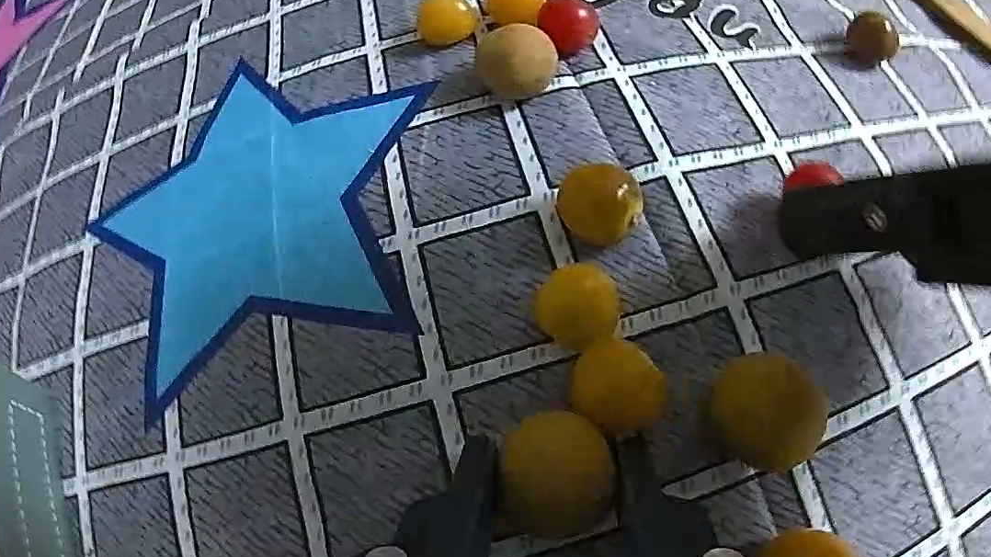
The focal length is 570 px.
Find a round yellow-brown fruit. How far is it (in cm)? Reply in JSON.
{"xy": [555, 483], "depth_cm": 11.1}
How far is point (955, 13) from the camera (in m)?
0.20
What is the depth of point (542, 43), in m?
0.16
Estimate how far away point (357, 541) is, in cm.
11.9
